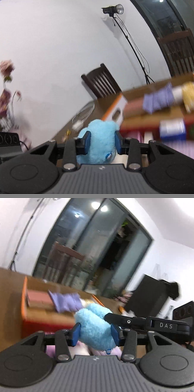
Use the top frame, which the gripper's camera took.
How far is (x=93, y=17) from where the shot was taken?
4.678ft

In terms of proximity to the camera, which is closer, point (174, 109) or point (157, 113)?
point (174, 109)

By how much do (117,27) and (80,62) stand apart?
1.167 metres

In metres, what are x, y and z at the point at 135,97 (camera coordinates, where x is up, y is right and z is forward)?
(-0.002, 0.164, 0.451)

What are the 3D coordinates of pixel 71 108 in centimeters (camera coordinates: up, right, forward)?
(-9.0, -20.7, 86.9)

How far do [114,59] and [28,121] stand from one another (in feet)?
4.347

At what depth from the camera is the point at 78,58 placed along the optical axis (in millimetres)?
1044

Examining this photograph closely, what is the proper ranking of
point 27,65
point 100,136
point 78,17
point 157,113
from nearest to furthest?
point 100,136, point 157,113, point 27,65, point 78,17

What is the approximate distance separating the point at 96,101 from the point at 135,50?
1307mm

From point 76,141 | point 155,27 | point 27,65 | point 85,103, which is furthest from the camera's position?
point 155,27

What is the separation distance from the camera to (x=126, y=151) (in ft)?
0.294

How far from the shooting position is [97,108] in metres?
0.706

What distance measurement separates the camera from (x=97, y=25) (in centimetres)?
145.7

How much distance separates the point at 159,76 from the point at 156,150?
6.541 ft

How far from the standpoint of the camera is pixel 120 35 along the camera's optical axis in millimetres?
1692

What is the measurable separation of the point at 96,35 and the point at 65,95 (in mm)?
1004

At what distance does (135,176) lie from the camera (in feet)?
0.137

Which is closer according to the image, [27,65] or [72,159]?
[72,159]

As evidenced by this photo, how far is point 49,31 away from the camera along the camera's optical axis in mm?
859

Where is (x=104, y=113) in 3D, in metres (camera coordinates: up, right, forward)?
(-0.089, 0.038, 0.584)

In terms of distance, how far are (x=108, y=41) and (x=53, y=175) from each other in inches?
69.21

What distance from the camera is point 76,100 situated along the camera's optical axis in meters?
0.923

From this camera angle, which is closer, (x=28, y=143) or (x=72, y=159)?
(x=72, y=159)
